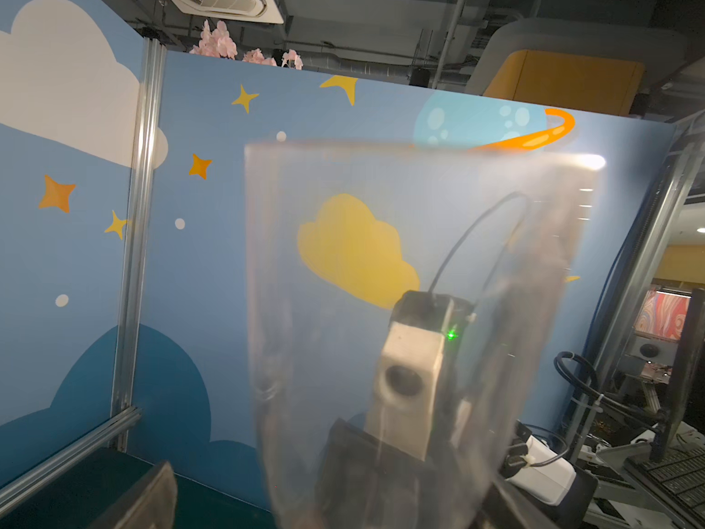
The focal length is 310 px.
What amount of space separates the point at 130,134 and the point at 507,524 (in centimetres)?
83.9

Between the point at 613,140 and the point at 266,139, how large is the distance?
653 millimetres

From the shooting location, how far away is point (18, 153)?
0.44 meters

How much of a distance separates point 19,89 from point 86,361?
19.74 inches

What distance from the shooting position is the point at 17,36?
0.42 meters

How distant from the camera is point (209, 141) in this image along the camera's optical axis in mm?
680

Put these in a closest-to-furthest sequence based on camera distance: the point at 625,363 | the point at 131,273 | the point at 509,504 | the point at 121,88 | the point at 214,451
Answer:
1. the point at 509,504
2. the point at 121,88
3. the point at 625,363
4. the point at 131,273
5. the point at 214,451

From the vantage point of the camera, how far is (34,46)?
1.457 feet

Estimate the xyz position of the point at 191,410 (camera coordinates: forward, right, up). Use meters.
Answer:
(0.731, -0.425, -0.357)

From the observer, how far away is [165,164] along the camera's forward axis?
0.69m

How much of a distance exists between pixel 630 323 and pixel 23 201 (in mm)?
1082

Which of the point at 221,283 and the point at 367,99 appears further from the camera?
the point at 221,283

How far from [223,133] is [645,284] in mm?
870

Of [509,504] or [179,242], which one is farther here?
[179,242]

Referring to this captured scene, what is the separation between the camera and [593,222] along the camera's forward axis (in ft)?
2.14

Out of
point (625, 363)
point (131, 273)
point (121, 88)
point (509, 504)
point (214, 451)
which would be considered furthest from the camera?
point (214, 451)

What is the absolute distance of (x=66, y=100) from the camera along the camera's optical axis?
1.640 feet

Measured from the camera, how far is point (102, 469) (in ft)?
2.08

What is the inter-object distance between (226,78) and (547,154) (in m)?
0.66

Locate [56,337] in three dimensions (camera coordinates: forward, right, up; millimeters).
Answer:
(535, -595, -133)

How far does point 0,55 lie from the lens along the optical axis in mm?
404

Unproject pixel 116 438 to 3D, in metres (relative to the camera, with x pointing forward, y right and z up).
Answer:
(0.715, -0.635, -0.432)

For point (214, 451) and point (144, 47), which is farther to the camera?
point (214, 451)
